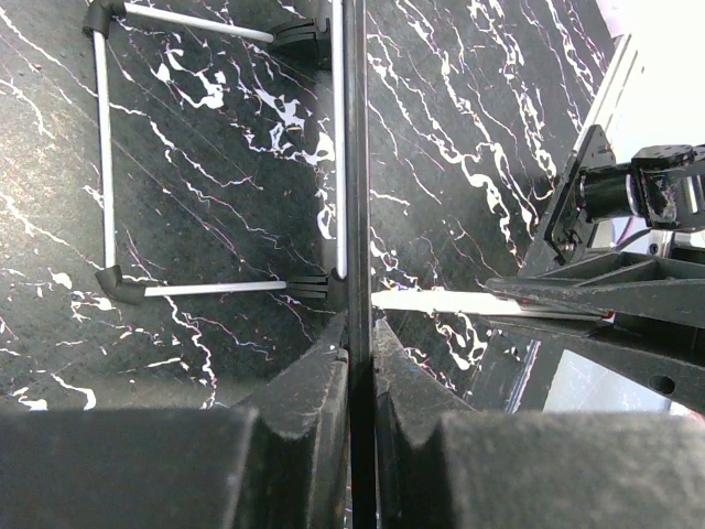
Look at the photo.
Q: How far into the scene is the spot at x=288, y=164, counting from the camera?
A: 31.6 centimetres from the camera.
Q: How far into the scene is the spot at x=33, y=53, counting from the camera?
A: 23.0 centimetres from the camera.
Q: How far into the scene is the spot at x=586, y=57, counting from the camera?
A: 59.9 centimetres from the camera.
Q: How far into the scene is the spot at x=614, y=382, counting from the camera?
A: 61.5 centimetres from the camera.
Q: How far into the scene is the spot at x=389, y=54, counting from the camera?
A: 37.8 centimetres from the camera.
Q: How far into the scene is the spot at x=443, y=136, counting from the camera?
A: 41.5 centimetres from the camera.
